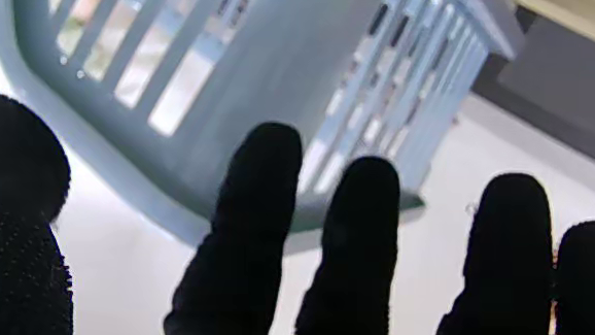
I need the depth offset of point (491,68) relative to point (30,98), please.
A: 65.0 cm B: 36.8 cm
B
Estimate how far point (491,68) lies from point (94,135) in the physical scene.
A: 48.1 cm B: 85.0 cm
A
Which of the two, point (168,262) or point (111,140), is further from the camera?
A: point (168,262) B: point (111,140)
A
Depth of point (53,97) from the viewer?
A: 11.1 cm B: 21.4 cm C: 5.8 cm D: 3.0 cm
B
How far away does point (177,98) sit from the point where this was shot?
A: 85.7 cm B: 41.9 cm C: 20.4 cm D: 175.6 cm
C
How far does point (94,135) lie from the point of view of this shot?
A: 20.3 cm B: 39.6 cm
A
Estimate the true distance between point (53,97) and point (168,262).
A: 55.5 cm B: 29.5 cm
A
